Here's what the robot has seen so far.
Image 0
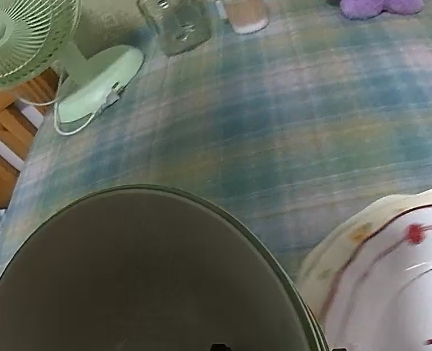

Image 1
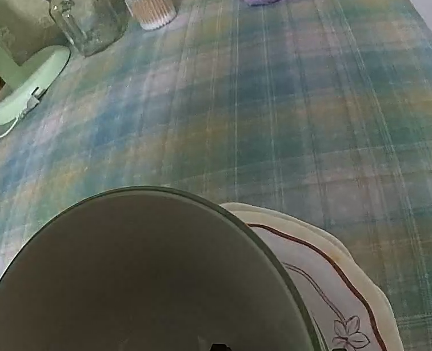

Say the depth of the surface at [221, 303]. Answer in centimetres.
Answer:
10.4 centimetres
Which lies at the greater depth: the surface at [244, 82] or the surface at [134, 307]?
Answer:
the surface at [244, 82]
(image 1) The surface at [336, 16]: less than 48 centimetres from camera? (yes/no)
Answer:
yes
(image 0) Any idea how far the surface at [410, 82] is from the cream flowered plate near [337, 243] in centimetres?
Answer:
22.8 centimetres
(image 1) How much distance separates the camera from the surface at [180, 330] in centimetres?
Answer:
11.8 centimetres
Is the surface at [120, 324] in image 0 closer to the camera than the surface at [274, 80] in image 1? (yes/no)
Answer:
yes
